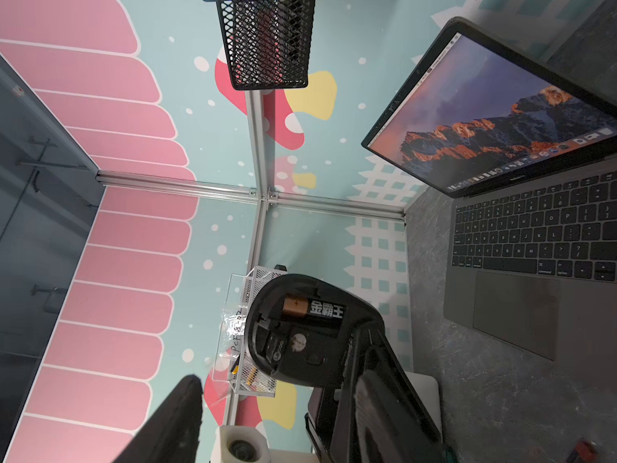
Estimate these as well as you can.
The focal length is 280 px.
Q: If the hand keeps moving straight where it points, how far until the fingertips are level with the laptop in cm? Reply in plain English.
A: Estimated 28.3 cm.
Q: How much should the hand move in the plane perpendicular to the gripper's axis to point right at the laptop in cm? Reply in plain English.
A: About 33.8 cm right and 0.8 cm up.
